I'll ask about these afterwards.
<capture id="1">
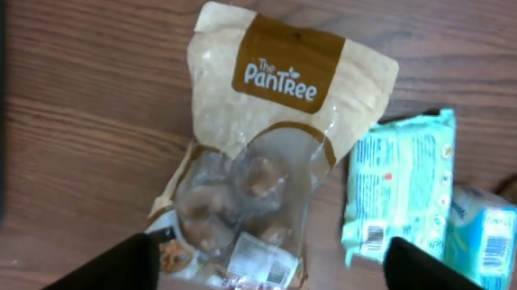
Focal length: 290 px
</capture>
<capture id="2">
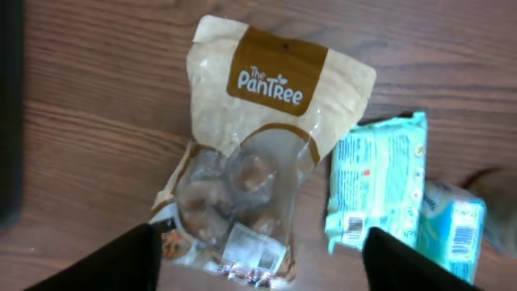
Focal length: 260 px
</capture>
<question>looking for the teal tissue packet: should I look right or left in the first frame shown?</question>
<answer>Right</answer>
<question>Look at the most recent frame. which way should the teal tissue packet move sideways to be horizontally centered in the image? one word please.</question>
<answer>Left</answer>
